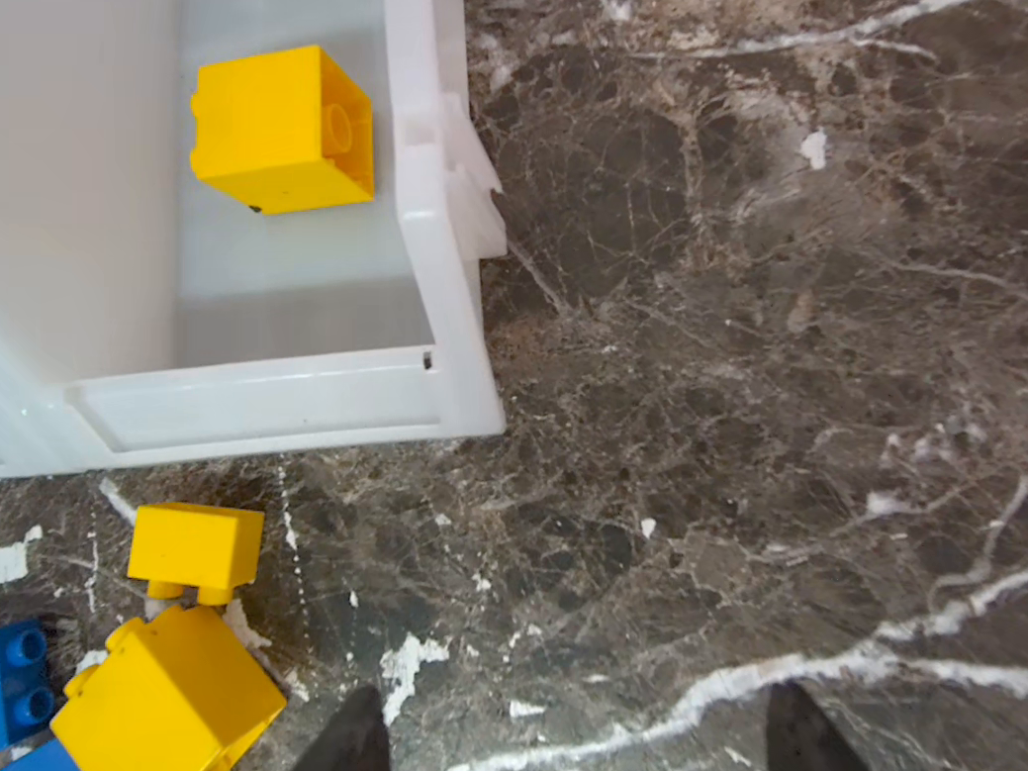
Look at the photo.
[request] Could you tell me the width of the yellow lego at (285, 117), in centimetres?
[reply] about 4.9 centimetres
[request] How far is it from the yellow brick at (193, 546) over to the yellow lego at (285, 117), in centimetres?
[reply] about 11.8 centimetres
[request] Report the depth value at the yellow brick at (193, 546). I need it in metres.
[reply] about 0.193 metres
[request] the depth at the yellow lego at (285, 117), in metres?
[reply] about 0.185 metres
